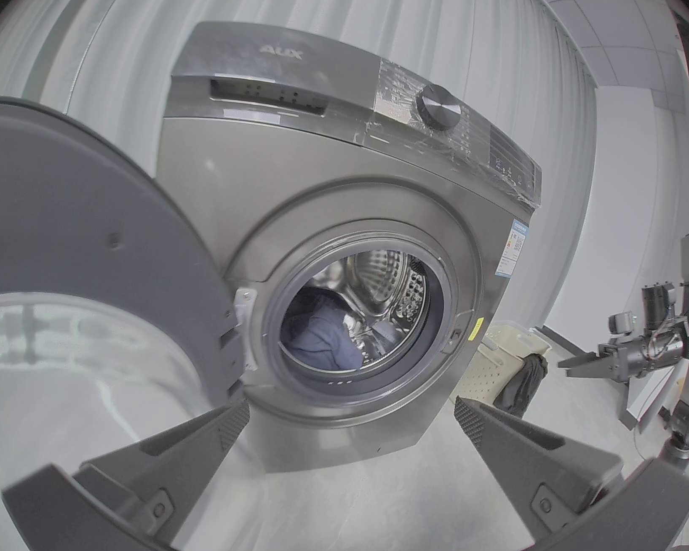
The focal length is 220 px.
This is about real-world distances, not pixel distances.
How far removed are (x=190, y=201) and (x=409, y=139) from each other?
0.26 metres

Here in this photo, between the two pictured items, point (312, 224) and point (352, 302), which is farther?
point (352, 302)

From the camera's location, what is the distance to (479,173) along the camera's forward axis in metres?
0.27

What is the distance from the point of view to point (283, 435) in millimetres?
361

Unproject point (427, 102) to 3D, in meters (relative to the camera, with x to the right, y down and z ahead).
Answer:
(0.095, -0.205, 0.208)

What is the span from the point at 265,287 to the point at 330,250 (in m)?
0.09

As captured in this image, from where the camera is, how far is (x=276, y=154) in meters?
0.20

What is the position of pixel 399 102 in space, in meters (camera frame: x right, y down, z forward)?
(0.061, -0.202, 0.210)

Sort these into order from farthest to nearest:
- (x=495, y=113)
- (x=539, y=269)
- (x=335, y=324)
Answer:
(x=539, y=269) > (x=495, y=113) > (x=335, y=324)

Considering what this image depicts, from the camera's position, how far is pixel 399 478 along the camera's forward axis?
466 millimetres

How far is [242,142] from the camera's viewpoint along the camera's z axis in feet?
0.63

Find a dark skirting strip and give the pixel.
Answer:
(564, 342)

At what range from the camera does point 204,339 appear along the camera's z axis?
170mm

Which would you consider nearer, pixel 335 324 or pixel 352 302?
pixel 335 324

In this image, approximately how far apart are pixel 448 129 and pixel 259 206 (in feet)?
0.83

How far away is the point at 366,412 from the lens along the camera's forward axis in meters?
0.40

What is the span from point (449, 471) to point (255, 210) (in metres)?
0.86

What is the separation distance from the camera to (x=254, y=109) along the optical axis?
181 mm
